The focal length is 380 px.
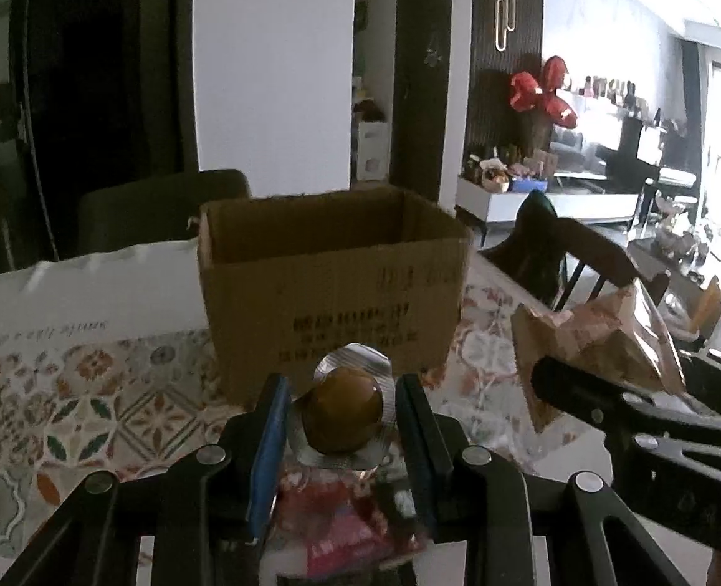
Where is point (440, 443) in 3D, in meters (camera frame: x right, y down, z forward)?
(0.019, 0.035, 0.083)

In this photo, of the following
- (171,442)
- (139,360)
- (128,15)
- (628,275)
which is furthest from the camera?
(128,15)

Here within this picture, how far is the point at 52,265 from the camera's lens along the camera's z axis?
1.824ft

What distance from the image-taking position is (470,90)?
2.255 metres

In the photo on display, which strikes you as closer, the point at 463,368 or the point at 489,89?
the point at 463,368

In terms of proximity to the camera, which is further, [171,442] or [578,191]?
[578,191]

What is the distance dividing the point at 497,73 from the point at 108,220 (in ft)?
8.393

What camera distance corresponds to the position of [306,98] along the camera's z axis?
4.215 ft

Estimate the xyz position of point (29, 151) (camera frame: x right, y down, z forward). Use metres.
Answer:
(-1.313, -0.565, 1.020)

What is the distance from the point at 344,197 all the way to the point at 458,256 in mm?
154

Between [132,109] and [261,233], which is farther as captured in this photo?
[132,109]

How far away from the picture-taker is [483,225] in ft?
7.869

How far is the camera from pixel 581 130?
8.626ft

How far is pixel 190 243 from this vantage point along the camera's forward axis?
2.105 feet

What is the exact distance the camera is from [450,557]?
22.1cm

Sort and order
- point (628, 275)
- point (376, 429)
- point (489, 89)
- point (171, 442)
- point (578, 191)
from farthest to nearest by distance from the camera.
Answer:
point (578, 191), point (489, 89), point (628, 275), point (171, 442), point (376, 429)

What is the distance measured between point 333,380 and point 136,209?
695 mm

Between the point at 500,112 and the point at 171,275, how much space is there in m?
2.575

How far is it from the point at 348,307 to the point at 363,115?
3.644 meters

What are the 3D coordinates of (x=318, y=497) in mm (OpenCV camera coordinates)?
(-30, 153, 256)

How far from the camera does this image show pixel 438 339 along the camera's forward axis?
37.1cm

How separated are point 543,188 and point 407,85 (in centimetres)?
155.2

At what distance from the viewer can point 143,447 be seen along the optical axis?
0.282m
